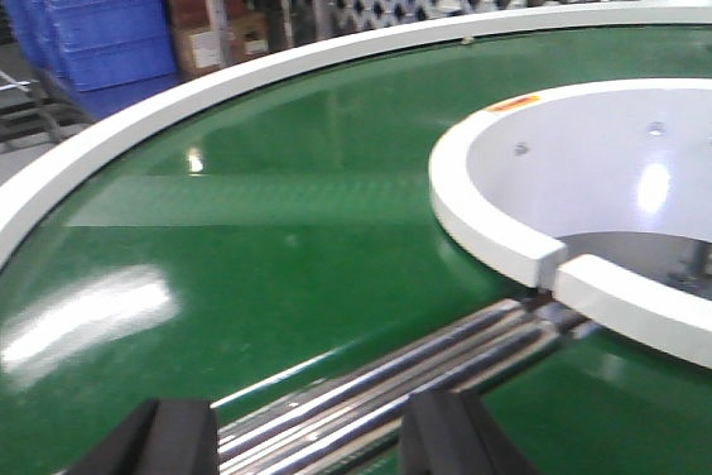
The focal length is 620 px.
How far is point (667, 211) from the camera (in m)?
0.962
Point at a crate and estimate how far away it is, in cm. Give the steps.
Position in the image: (119, 63)
Opposite edges: (67, 71), (172, 56)
Span in pixels = √((172 - 67)² + (71 - 56)²) = 106 px
Real span ≈ 46.3 cm
Distance from the camera = focal length · real span / span in pixels = 620 · 46.3 / 106 = 270.8 cm
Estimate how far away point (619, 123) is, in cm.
91.9
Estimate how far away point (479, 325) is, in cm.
54.7
